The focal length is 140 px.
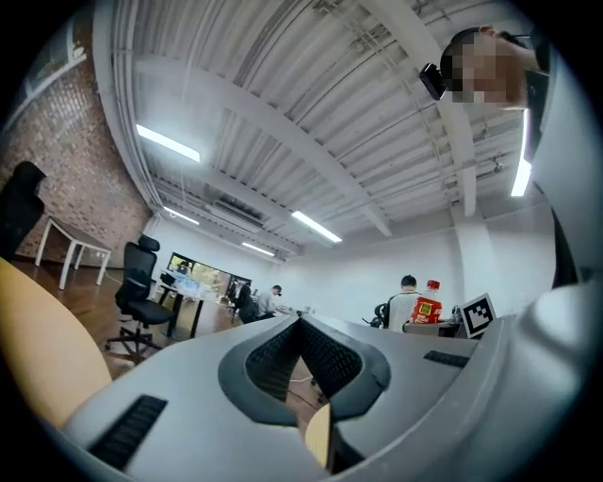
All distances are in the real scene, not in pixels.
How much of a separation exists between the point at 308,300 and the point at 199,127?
4245 mm

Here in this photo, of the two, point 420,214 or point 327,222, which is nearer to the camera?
point 420,214

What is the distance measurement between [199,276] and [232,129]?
14.059ft

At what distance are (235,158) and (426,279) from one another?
3660 mm

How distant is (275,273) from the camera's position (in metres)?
5.128

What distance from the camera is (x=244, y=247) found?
4.556m

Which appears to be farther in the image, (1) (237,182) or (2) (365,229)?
(2) (365,229)

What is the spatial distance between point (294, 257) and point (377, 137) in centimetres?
409.9

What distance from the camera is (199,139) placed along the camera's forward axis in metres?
1.692

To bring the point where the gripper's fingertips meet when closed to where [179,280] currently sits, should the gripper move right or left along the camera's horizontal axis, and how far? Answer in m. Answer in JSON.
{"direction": "left", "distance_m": 1.495}

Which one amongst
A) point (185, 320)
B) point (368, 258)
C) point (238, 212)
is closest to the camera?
point (185, 320)

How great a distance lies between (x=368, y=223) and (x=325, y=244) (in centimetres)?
123.5

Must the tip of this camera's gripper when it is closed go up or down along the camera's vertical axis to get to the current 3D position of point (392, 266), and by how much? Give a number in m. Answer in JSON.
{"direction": "down", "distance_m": 0.460}

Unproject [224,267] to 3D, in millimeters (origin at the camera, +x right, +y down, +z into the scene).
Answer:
(-2464, 951, 4390)

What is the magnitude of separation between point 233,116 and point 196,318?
9.201 ft

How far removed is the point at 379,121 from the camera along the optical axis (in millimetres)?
1143

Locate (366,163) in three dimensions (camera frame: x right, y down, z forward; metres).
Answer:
(0.907, -1.016, 1.666)

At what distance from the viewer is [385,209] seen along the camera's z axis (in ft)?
7.696

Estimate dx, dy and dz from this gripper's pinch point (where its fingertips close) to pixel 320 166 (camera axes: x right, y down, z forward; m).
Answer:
(0.259, -0.947, 1.505)

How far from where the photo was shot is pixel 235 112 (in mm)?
1111

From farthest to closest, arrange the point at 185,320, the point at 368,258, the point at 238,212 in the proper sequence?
the point at 238,212, the point at 368,258, the point at 185,320

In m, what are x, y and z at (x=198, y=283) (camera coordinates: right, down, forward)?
(-1.331, 0.592, 1.619)

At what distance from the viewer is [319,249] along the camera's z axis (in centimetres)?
405.4

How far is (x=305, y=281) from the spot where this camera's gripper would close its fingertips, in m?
4.051

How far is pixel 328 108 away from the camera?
1.164m

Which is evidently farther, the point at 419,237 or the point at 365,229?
the point at 365,229

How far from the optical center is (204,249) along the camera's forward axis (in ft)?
13.592
